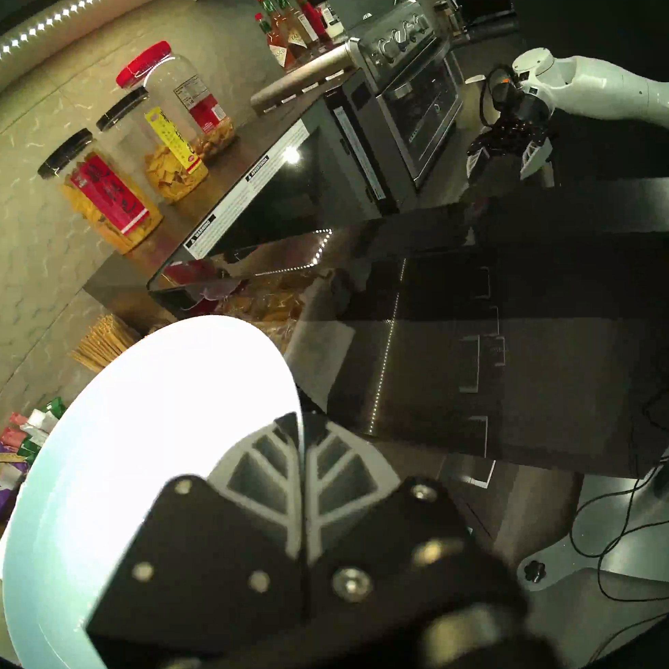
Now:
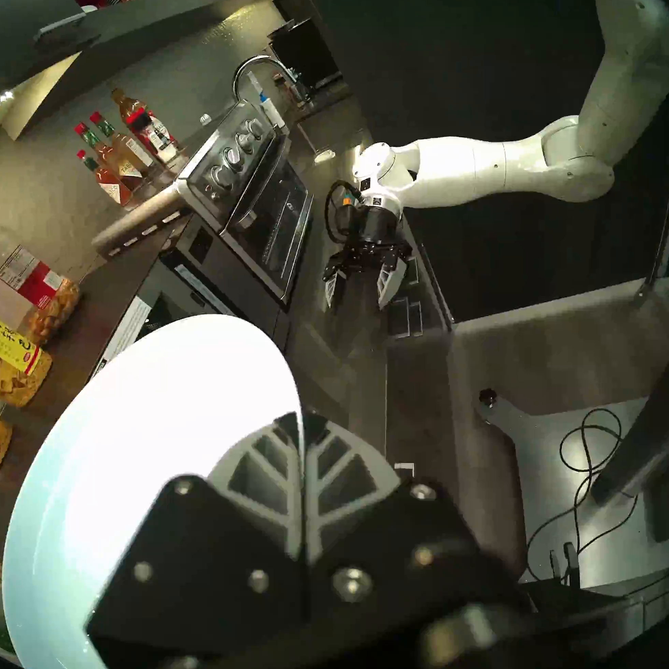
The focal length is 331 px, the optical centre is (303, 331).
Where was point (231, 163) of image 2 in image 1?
[397, 41]
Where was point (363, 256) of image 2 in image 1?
[511, 136]
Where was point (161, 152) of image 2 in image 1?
[330, 28]
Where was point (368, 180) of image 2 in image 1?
[526, 73]
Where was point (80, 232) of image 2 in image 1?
[238, 92]
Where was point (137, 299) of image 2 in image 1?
[298, 123]
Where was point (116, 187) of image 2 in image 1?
[284, 50]
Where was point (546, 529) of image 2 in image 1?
[598, 503]
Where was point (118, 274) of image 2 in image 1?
[278, 115]
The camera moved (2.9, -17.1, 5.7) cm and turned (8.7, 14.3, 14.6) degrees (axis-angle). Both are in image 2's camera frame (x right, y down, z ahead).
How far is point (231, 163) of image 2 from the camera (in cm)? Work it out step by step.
Match in image 1: (397, 41)
Lens distortion: too large to triangulate
Depth ~ 61.2 cm
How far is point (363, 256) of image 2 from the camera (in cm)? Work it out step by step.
Match in image 1: (511, 136)
Lens distortion: too large to triangulate
Depth ~ 51.9 cm
